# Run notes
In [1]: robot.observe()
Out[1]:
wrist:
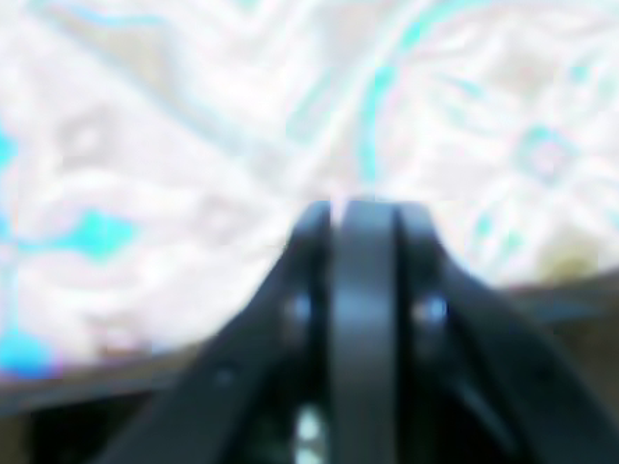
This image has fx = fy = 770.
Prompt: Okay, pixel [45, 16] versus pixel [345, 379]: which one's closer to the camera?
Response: pixel [345, 379]

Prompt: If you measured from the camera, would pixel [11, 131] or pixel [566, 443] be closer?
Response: pixel [566, 443]

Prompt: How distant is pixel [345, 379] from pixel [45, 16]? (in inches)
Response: 5.4

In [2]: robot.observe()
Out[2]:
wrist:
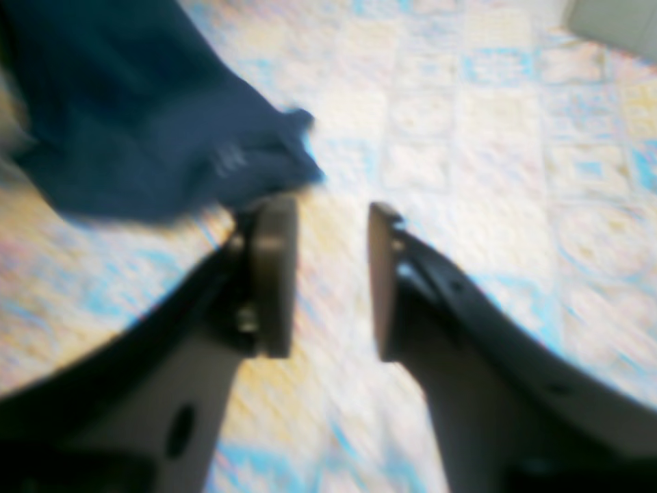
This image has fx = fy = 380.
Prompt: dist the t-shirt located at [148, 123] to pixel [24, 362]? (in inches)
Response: 11.5

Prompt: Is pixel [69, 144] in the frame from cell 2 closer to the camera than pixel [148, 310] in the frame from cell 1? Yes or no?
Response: No.

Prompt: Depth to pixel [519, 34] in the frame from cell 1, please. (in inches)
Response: 7.5

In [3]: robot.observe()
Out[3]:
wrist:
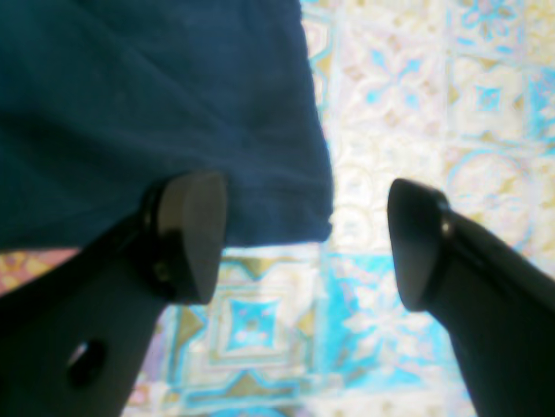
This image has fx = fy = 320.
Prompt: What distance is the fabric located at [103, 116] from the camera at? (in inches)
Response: 7.3

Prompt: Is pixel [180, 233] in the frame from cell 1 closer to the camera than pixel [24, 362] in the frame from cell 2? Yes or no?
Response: Yes.

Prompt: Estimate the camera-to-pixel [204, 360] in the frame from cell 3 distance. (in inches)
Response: 7.2

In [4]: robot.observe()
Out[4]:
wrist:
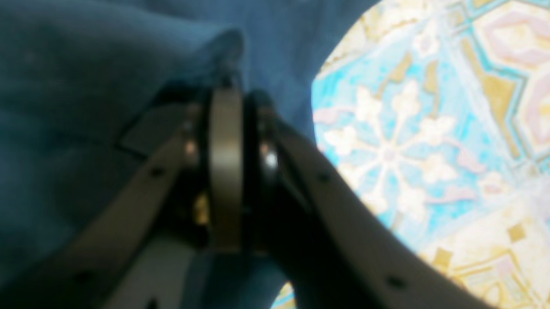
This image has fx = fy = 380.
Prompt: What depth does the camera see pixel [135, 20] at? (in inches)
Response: 5.2

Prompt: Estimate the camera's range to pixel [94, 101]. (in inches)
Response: 5.4

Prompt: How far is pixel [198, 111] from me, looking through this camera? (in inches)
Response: 4.0

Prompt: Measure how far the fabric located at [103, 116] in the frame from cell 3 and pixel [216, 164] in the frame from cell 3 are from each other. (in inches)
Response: 2.6

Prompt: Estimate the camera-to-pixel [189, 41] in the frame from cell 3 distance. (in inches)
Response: 7.9

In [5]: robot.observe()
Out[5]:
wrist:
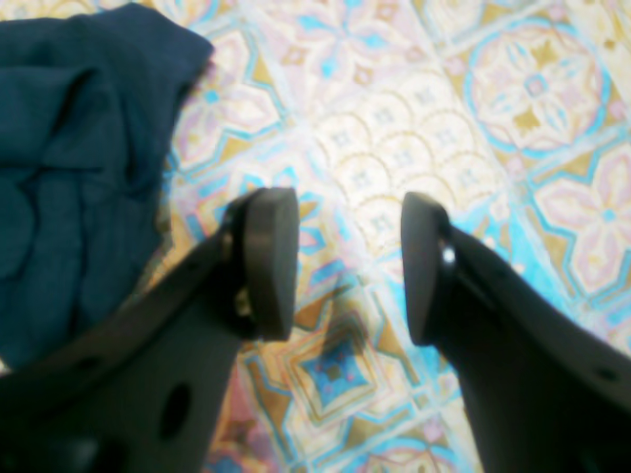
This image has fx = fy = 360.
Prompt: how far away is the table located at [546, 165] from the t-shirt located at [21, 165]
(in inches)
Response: 11.9

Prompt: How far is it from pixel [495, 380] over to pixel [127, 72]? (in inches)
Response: 9.3

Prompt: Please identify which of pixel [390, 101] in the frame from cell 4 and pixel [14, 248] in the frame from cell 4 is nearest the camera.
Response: pixel [14, 248] in the frame from cell 4

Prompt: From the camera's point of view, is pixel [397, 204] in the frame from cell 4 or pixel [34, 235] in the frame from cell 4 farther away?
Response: pixel [397, 204] in the frame from cell 4

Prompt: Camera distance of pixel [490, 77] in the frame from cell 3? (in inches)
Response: 10.0

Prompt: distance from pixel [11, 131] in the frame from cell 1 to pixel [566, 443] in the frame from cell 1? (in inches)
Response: 6.1

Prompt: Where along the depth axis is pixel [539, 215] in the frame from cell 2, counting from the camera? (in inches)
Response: 15.1

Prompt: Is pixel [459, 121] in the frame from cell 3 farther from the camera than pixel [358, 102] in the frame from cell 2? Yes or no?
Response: No.

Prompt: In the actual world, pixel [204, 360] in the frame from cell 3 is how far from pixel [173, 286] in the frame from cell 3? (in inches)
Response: 4.6

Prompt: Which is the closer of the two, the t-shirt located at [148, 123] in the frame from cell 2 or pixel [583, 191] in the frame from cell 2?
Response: pixel [583, 191] in the frame from cell 2

